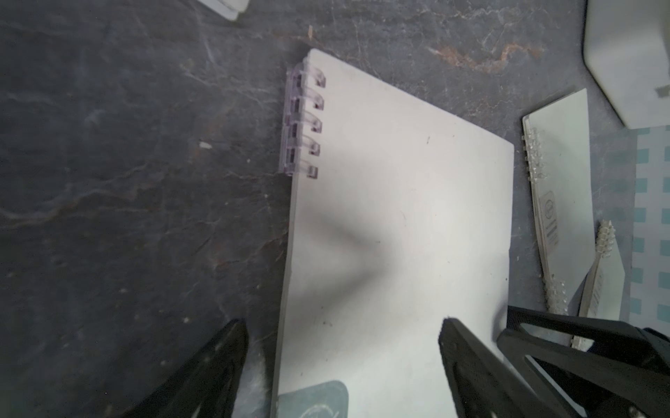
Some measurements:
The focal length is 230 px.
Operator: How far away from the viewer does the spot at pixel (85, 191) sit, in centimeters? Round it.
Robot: 7 cm
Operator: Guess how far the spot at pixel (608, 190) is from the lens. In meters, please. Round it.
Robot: 0.36 m
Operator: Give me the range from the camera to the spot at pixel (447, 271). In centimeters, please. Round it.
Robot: 15 cm
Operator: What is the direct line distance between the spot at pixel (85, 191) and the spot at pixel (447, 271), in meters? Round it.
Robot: 0.18 m
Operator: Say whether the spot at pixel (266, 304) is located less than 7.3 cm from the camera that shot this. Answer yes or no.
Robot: No
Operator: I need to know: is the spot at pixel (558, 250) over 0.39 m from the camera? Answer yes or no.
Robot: No
